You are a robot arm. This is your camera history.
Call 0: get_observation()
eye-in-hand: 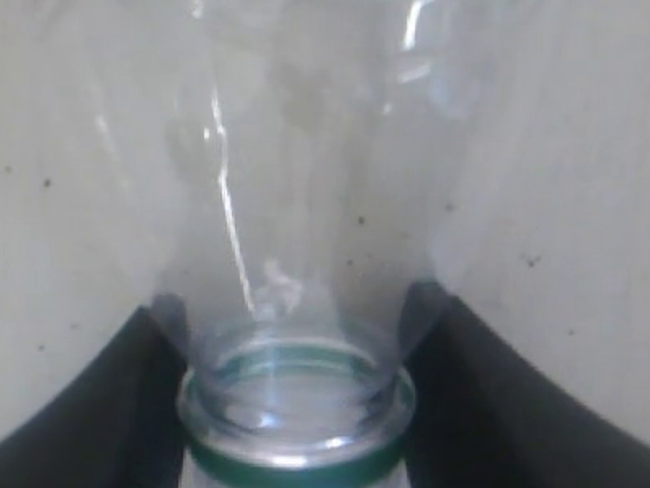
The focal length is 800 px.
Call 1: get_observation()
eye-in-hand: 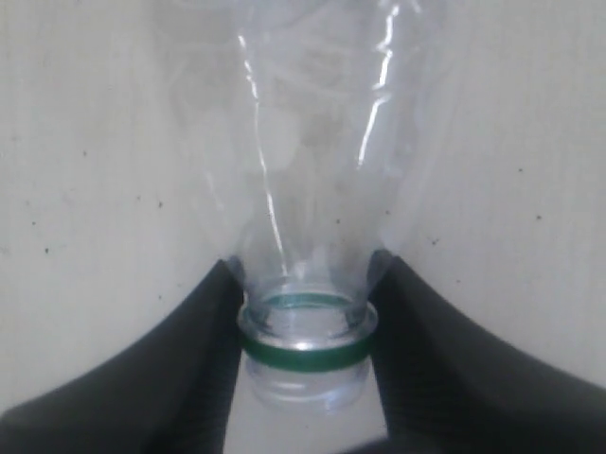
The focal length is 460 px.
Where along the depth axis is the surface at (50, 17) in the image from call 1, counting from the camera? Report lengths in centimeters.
The surface at (50, 17) in the image from call 1 has a depth from the camera of 13.9 cm.

